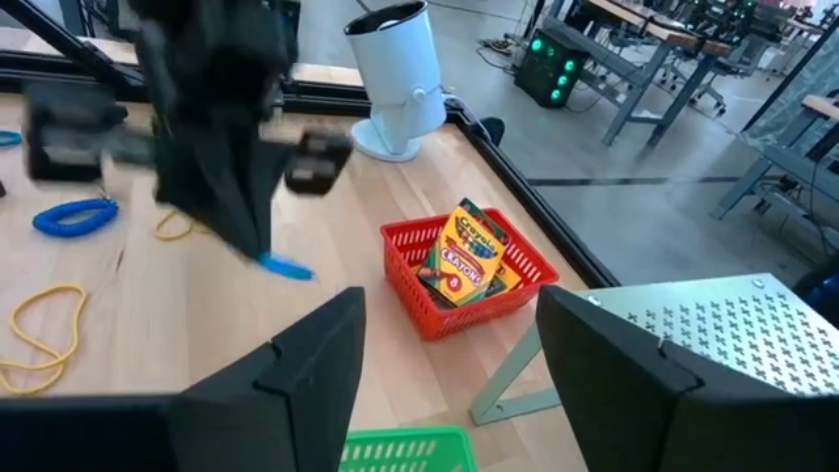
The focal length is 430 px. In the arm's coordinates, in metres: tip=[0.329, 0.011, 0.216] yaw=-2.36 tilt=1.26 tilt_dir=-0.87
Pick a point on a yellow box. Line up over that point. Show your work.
Yellow box: pixel (459, 269)
Where the gripper would land: below the image
Error right in the image ≈ 0.078 m
Error up in the image ≈ 0.227 m
Image right, in the arm's axes = (cos(yaw), sin(yaw)) = (cos(-2.36), sin(-2.36)) = (-0.710, -0.704)
Image up, in the arm's axes = (-sin(yaw), cos(yaw)) = (0.704, -0.710)
Move = error right * image right + error up * image up = 0.078 * (-0.710, -0.704) + 0.227 * (0.704, -0.710) = (0.104, -0.216) m
Target = tip + move = (0.329, 0.011) + (0.104, -0.216) = (0.433, -0.205) m
Distance to move = sqrt(0.104^2 + (-0.216)^2) = 0.240 m
Lined up before moving (within 0.02 m)? 0.240 >= 0.02, so no
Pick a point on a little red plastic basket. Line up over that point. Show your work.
Little red plastic basket: pixel (409, 236)
Where the gripper would land: below the image
Error right in the image ≈ 0.027 m
Error up in the image ≈ 0.260 m
Image right, in the arm's axes = (cos(yaw), sin(yaw)) = (cos(-2.36), sin(-2.36)) = (-0.710, -0.704)
Image up, in the arm's axes = (-sin(yaw), cos(yaw)) = (0.704, -0.710)
Move = error right * image right + error up * image up = 0.027 * (-0.710, -0.704) + 0.260 * (0.704, -0.710) = (0.164, -0.204) m
Target = tip + move = (0.329, 0.011) + (0.164, -0.204) = (0.493, -0.193) m
Distance to move = sqrt(0.164^2 + (-0.204)^2) = 0.262 m
Lined up before moving (within 0.02 m)? 0.262 >= 0.02, so no
